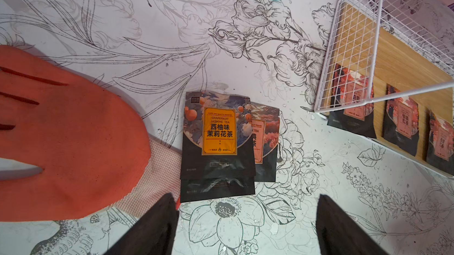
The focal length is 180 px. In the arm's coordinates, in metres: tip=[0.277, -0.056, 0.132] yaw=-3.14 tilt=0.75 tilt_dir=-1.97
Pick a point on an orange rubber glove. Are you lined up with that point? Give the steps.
Orange rubber glove: pixel (65, 133)
Where the gripper would land if lowered straight down: (214, 174)
Error right in the picture ≈ -0.130 m
Error up in the picture ≈ 0.038 m
Picture right, in the arm's axes = (cos(yaw), sin(yaw)) = (cos(-3.14), sin(-3.14)) = (-1.000, -0.002)
Picture up, in the arm's axes = (-sin(yaw), cos(yaw)) = (0.002, -1.000)
Move = error right × picture right + error up × picture up = -0.130 × (-1.000, -0.002) + 0.038 × (0.002, -1.000) = (0.130, -0.038) m
Target = tip + move = (0.277, -0.056) + (0.130, -0.038) = (0.407, -0.094) m
Length of the move = √(0.130² + (-0.038)²) = 0.135 m
Lined up (within 0.02 m)? 0.135 ≥ 0.02, so no
